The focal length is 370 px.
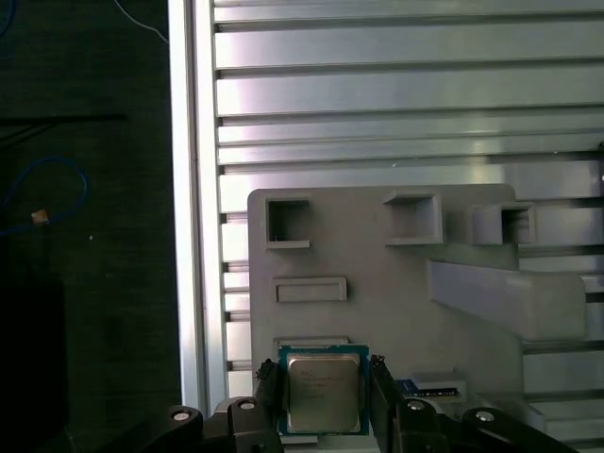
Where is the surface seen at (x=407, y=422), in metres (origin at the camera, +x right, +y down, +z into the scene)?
(0.028, 0.051, 0.099)

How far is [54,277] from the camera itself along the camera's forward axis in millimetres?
1153

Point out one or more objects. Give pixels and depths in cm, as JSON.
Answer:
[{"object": "cpu", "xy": [323, 391], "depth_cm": 14.5}]

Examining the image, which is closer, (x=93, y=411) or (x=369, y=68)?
(x=369, y=68)

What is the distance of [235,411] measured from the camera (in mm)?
104

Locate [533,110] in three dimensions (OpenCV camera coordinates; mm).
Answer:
(196, -102, 313)

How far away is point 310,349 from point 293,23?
276mm

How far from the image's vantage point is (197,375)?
301 mm

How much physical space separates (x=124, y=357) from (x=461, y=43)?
121.6 centimetres

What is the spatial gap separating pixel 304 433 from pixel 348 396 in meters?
0.02

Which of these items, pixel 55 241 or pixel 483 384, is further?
pixel 55 241

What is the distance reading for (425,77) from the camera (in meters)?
0.31

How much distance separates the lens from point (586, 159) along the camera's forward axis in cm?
31.3

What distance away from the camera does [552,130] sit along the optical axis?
31.2 centimetres

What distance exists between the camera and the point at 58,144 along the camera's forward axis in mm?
1175

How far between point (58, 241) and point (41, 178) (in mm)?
205

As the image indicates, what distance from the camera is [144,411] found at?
1.15 meters

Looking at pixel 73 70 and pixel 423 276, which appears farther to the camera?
pixel 73 70
